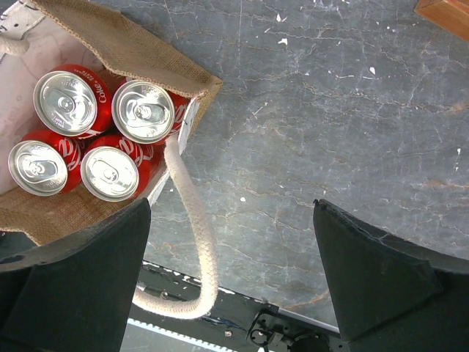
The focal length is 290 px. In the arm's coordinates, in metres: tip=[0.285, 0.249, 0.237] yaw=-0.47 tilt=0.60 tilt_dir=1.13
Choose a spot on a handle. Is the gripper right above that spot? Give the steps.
Handle: pixel (194, 220)
Where the gripper would land: (235, 139)
Error right in the image ≈ -0.020 m
Error up in the image ≈ -0.009 m
Image right, in the arm's axes = (cos(yaw), sin(yaw)) = (cos(-0.47), sin(-0.47)) = (0.892, -0.453)
Image up, in the arm's axes = (-sin(yaw), cos(yaw)) = (0.453, 0.892)
Move = error right * image right + error up * image up = -0.020 * (0.892, -0.453) + (-0.009) * (0.453, 0.892) = (-0.022, 0.001) m
Target = tip + move = (0.285, 0.249) + (-0.022, 0.001) = (0.263, 0.250) m
Length of the move = sqrt((-0.022)^2 + 0.001^2) = 0.022 m
Lined up (within 0.02 m)? 0.022 >= 0.02, so no
